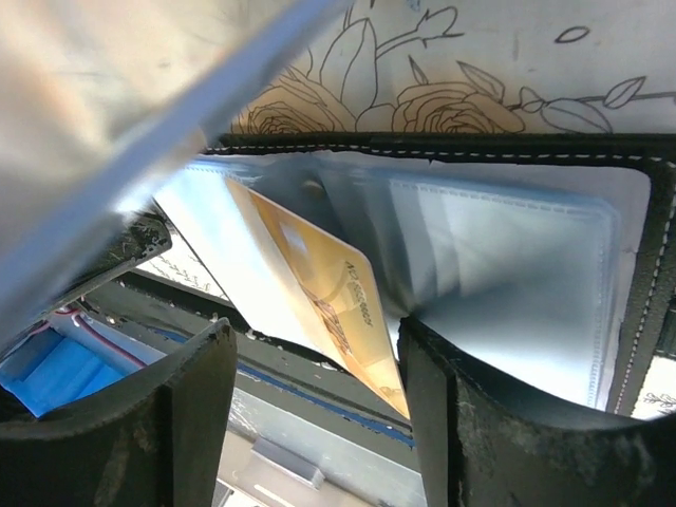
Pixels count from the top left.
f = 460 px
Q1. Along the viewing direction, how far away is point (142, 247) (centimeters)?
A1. 16.8 centimeters

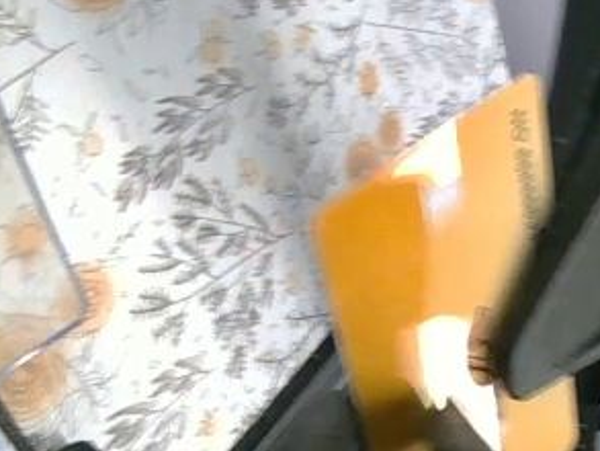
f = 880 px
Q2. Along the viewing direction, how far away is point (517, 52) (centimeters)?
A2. 72.5 centimeters

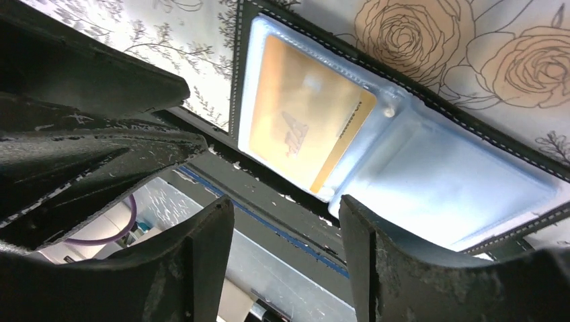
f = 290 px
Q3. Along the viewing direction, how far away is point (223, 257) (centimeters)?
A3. 12.3 centimeters

